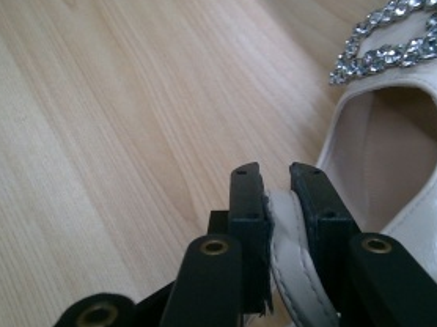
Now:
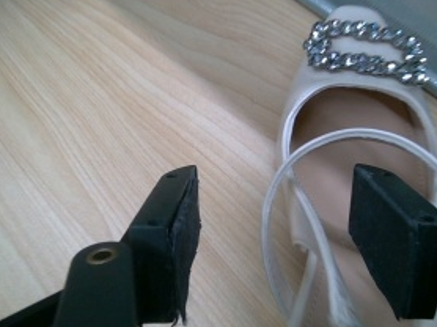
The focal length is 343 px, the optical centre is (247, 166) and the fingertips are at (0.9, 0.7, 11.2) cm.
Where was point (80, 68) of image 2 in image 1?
[179, 10]
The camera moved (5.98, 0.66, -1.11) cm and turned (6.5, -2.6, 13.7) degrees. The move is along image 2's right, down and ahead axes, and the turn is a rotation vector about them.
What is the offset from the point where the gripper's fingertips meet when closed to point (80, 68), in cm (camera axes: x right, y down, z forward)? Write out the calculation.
Match in image 1: (179, 10)
Lens distortion: small
Without the rotation = (179, 10) rotated by (-6.5, 2.6, -13.7) degrees = (169, 73)
Shift in x = 169 - 80 = 89 px
Pixels from centre = 169 - 247 = -78 px
Depth = (focal length · move right - pixels from centre · move ahead) / shift = (343 · 5.98 - (-78) · (-1.11)) / 89 = (2051.14 - 86.58) / 89 = 1964.56 / 89 = 22.1 cm
Right of the camera = (x - centre x) · depth / focal length = (80 - 247) · 22.1 / 343 = -10.8 cm
Down from the camera = (y - centre y) · depth / focal length = (68 - 166) · 22.1 / 343 = -6.3 cm
From the fingertips = (right, down, depth) - fingertips = (-10.8, -6.3, 22.1) - (0.9, 0.7, 11.2) = (-11.7, -7.0, 10.9) cm
If I closed now, would that point be between the fingertips? no
